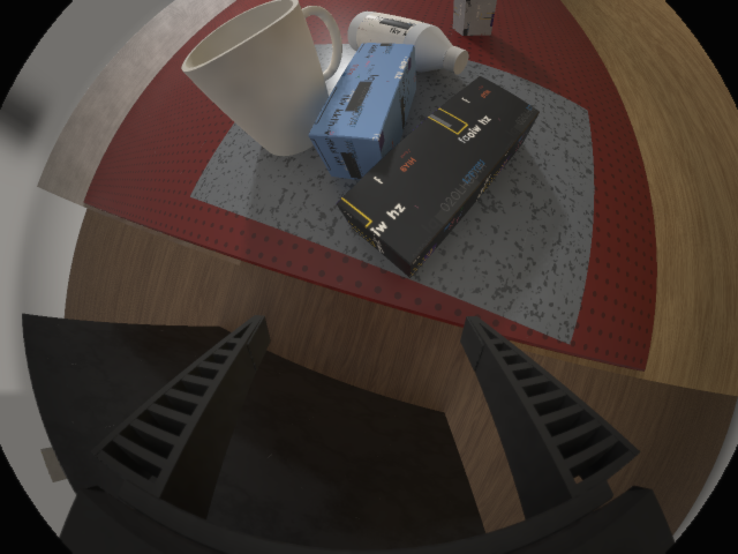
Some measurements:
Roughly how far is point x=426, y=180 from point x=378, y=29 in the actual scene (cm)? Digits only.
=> 20.7
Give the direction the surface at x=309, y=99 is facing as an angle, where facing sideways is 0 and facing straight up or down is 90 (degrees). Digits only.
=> 5
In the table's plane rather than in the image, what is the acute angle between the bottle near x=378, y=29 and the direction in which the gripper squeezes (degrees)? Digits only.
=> 43
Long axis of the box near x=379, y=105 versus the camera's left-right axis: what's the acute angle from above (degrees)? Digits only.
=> 74
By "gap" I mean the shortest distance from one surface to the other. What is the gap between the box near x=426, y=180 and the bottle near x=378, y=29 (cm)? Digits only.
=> 3.8
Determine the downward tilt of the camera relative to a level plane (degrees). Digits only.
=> 77
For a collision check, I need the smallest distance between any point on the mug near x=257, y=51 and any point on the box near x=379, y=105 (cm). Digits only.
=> 1.6
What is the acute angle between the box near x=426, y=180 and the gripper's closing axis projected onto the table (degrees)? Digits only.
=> 47
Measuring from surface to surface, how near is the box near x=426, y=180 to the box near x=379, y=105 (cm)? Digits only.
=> 0.4
